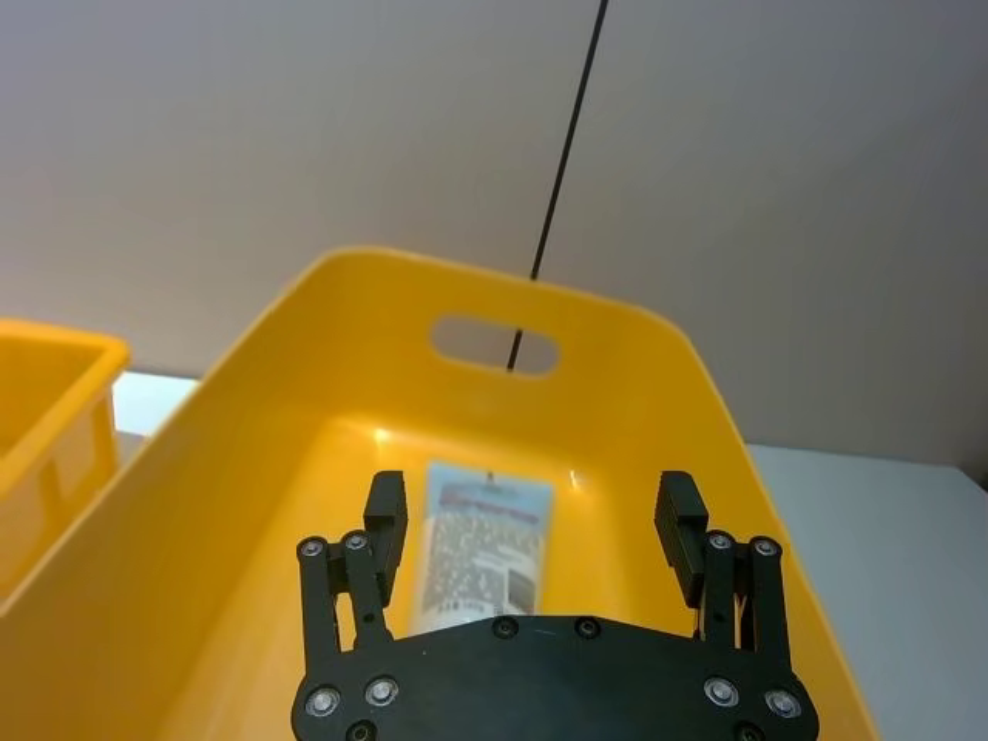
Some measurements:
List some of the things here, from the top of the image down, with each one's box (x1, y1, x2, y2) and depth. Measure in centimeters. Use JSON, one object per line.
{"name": "yellow plastic bin", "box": [0, 250, 877, 741], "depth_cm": 38.0}
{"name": "yellow plastic bin", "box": [0, 320, 128, 605], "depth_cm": 23.7}

